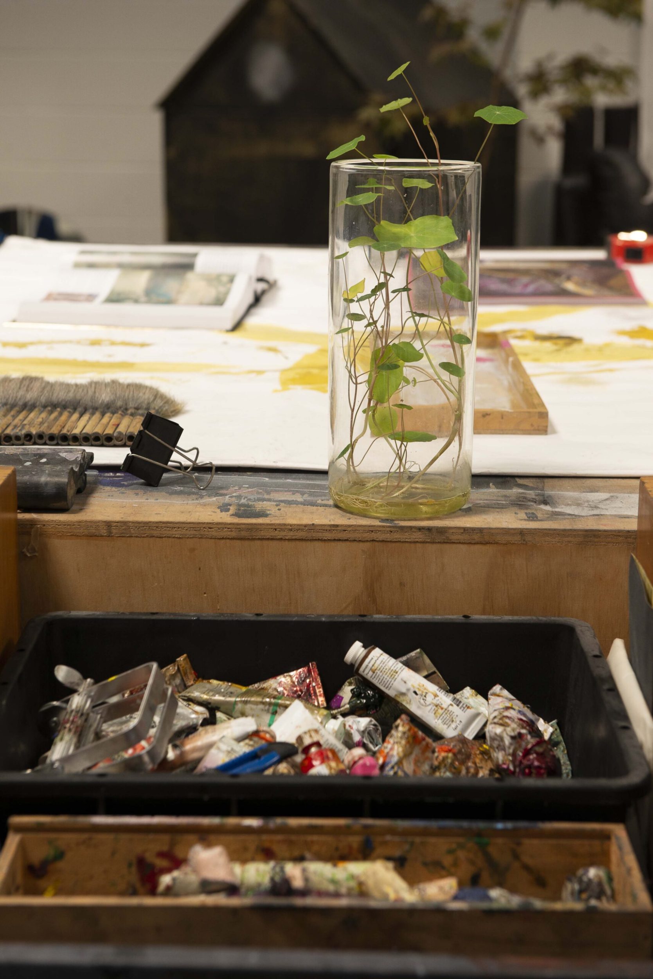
Could you tell me whether the clear glass vase at pixel [402, 336] would fit into a gap 83 mm wide? Write 1 for yes and 0 for no.
Answer: 0
Can u tell how long the clear glass vase at pixel [402, 336] is
Answer: 282 mm.
Report the depth value at the white paint tube at pixel [416, 693].
Answer: It's 1072 mm away.
the black binder clip how wide
Answer: Probably around 58 mm.
What's the depth of the crushed paint tube at pixel [246, 701] in this frame?
Answer: Estimated at 1088 mm.
How far off is the black binder clip from whoever took this picture?
Answer: That's 1273 mm.
